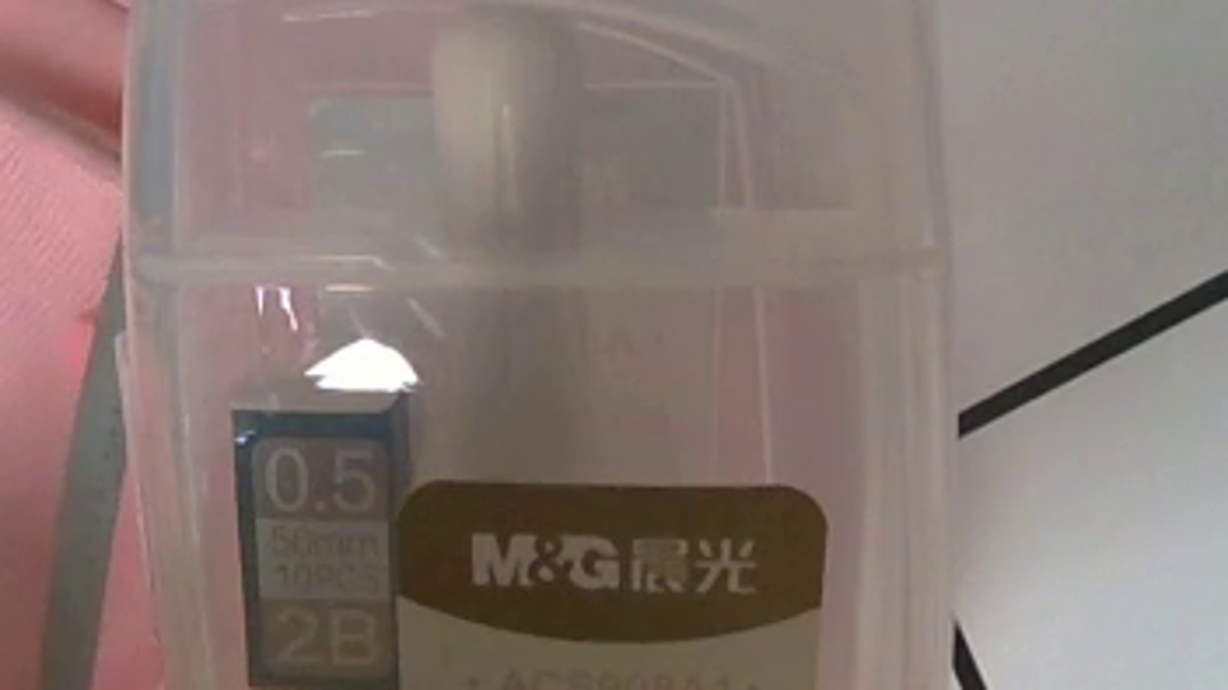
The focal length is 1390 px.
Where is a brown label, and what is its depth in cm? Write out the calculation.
Position in the image: (624, 565)
Opposite edges: (403, 561), (819, 567)
Span in pixels = √((819 - 403)² + (567 - 561)²) = 416 px
Real span ≈ 2.2 cm
Distance from the camera = focal length × real span / span in pixels = 1390 × 2.2 / 416 = 7.4 cm
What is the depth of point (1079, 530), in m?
0.216
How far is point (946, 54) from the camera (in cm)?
23.9
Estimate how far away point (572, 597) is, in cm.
7.4
